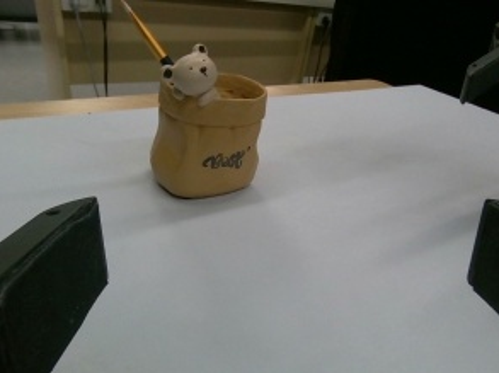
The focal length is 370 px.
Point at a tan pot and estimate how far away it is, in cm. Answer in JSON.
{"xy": [205, 152], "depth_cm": 25.8}
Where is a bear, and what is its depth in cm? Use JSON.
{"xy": [189, 75], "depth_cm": 22.4}
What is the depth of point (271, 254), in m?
0.240
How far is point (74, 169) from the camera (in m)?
0.294
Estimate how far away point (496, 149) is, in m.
0.458
